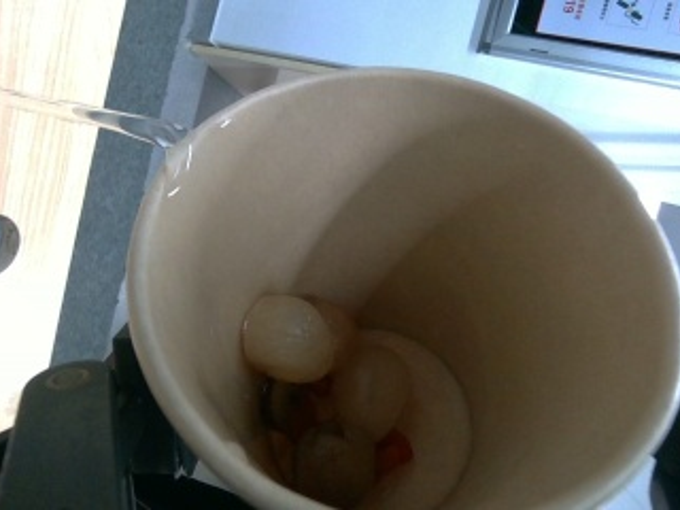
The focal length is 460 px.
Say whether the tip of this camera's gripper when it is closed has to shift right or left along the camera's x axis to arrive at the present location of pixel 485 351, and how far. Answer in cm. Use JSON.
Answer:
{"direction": "right", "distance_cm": 3.1}

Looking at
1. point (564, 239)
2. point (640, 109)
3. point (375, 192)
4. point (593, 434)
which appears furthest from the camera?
point (640, 109)

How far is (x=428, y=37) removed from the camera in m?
1.38

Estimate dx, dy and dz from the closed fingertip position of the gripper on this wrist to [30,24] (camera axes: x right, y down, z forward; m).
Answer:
(-0.230, -0.174, 0.214)

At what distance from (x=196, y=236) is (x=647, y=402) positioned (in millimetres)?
74

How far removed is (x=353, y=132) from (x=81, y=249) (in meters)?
1.39

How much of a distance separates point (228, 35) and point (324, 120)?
1.59 metres

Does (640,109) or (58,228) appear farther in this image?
(640,109)

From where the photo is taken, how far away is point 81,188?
1.361 feet

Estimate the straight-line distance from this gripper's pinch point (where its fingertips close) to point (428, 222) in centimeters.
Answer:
2.3

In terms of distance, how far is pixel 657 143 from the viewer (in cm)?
144.8

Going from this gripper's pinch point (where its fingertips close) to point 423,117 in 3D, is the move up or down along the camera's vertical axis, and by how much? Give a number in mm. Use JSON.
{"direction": "up", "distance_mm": 34}

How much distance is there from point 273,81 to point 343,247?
5.323ft

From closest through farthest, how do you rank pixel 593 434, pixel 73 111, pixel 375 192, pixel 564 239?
pixel 593 434 < pixel 564 239 < pixel 375 192 < pixel 73 111

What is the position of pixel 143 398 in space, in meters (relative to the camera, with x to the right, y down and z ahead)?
(-0.031, 0.023, 0.072)

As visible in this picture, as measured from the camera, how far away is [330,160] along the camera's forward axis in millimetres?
99

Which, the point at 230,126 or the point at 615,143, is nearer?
the point at 230,126

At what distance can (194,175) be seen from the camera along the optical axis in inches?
3.12

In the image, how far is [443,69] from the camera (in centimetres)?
138.1

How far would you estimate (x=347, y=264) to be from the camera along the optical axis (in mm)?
134

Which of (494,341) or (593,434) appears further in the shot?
(494,341)

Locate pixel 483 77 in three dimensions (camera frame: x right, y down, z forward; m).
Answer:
(0.423, -0.524, 1.369)

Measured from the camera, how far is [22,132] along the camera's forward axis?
1.124ft

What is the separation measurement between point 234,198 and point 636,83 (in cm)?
156.4

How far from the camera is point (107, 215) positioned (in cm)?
133.9

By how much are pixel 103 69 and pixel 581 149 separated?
1.421 feet

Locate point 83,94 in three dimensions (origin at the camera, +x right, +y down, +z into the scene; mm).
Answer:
(-220, -138, 389)
